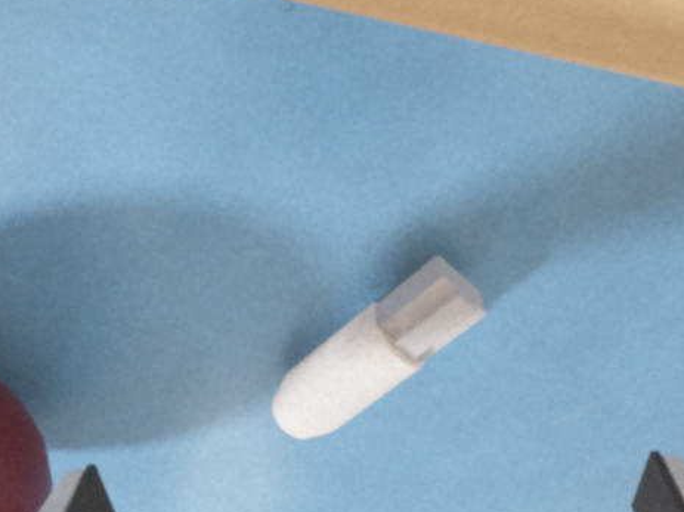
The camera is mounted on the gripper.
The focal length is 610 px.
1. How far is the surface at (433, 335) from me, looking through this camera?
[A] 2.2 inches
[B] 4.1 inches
[B]
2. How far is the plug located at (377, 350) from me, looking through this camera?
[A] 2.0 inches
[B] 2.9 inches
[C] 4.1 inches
[C]
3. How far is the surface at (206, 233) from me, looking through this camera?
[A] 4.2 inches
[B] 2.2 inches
[A]
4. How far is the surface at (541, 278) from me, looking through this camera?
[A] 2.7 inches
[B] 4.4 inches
[B]
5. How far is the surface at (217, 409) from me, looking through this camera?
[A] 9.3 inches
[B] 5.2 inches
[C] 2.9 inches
[B]
